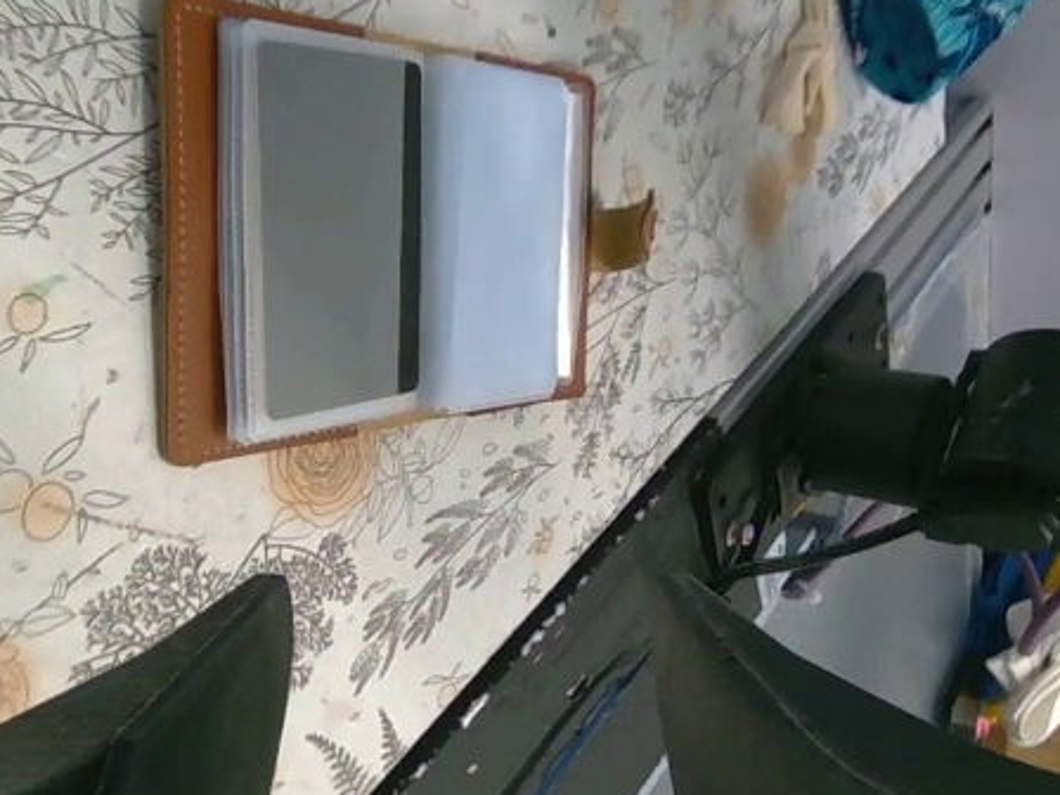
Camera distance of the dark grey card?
about 24.2 cm
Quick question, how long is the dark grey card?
about 8.5 cm
